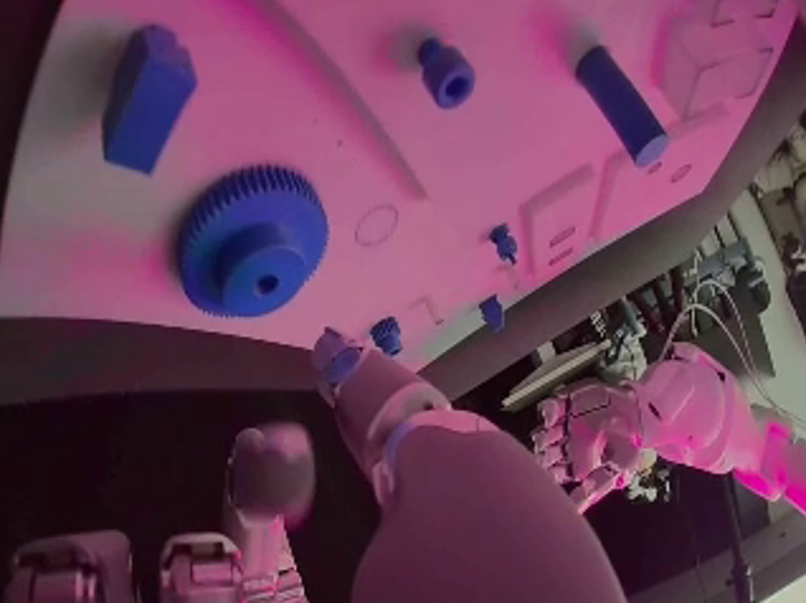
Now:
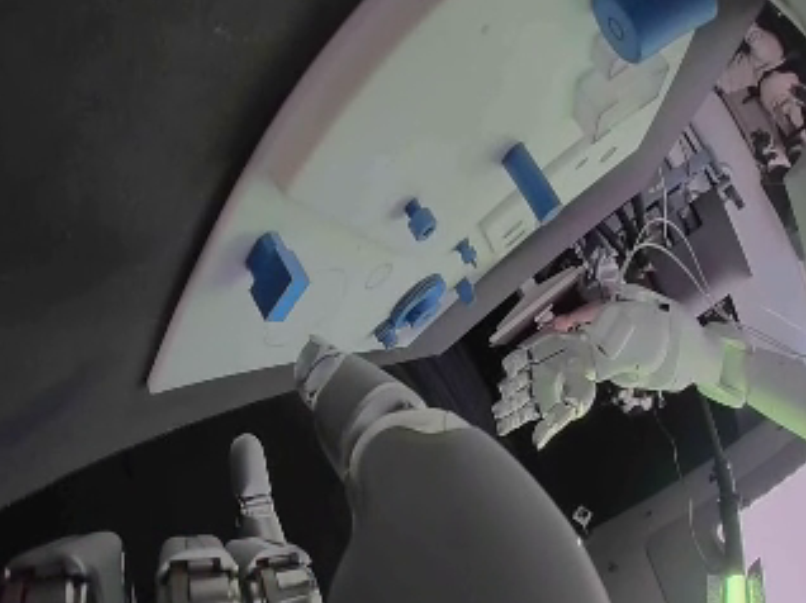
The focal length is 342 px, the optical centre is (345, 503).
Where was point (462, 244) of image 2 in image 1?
[499, 231]
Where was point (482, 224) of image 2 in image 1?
[528, 209]
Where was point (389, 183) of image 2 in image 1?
out of view
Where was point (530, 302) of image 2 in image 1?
[548, 371]
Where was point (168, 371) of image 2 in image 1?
[25, 282]
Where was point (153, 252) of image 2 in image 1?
out of view
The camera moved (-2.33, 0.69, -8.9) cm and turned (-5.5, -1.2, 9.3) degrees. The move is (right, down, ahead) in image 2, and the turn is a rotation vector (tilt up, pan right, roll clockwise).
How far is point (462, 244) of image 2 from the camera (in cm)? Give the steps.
Match in image 1: (499, 231)
Lens distortion: too large to triangulate
Depth ≈ 25.4 cm
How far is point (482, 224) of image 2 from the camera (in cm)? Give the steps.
Match in image 1: (528, 209)
Lens distortion: too large to triangulate
Depth ≈ 23.6 cm
